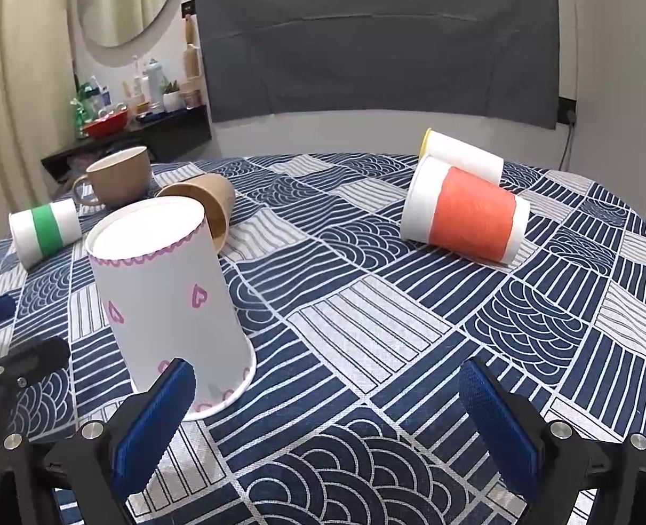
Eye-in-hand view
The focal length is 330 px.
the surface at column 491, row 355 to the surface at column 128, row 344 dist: 18.4 centimeters
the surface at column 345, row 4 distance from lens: 73.7 centimeters
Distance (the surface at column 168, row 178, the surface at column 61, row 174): 94.6 centimeters
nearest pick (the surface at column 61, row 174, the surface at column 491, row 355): The surface at column 491, row 355
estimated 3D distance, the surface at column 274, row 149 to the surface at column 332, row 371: 100.2 centimeters
